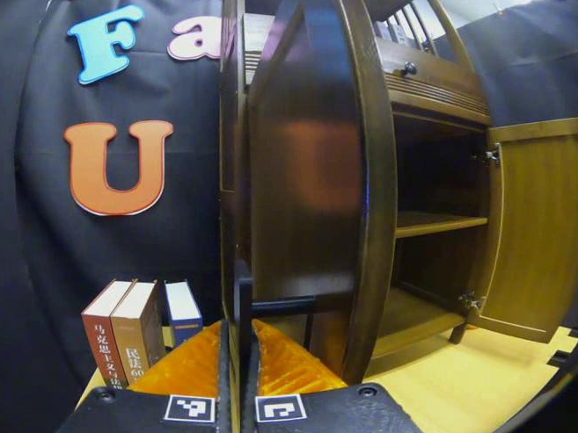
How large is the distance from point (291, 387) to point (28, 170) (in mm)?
893

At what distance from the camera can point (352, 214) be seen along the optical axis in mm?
141

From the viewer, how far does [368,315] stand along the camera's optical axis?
0.141m

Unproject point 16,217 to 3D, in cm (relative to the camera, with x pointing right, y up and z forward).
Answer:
(-69.7, -1.9, 47.4)

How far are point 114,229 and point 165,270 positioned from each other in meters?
0.207

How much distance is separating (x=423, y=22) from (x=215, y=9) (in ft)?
2.381

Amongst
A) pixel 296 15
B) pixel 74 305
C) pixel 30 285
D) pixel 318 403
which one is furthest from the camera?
pixel 74 305

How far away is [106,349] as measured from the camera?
290mm

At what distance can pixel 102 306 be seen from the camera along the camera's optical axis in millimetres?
310

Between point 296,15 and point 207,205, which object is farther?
point 207,205

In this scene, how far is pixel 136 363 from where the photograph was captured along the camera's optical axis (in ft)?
1.022

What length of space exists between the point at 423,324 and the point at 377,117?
2.208ft

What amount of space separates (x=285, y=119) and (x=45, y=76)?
0.863 metres

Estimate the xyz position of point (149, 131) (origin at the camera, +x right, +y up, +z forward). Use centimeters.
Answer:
(-39.9, 28.1, 70.6)

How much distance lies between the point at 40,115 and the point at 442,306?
1.327 meters

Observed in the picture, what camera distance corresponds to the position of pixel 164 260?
76.7 centimetres

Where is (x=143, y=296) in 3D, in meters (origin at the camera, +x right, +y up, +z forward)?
(-0.214, -0.144, 0.371)

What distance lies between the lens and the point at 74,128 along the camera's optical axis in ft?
1.977

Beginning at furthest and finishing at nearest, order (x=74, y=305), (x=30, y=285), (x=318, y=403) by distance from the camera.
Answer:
(x=74, y=305)
(x=30, y=285)
(x=318, y=403)

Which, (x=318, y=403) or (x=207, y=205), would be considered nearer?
(x=318, y=403)

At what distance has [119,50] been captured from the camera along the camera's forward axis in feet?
2.044

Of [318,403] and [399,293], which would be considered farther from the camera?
[399,293]

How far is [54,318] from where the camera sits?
0.623 m
